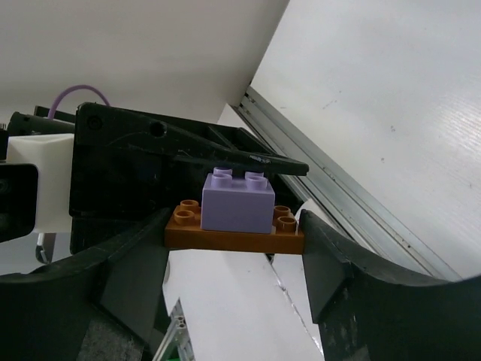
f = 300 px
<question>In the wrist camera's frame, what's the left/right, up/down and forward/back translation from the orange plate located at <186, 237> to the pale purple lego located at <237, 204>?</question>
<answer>0.9 inches to the right, then 0.6 inches up, then 0.1 inches back</answer>
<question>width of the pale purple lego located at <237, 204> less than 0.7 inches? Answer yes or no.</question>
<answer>no</answer>
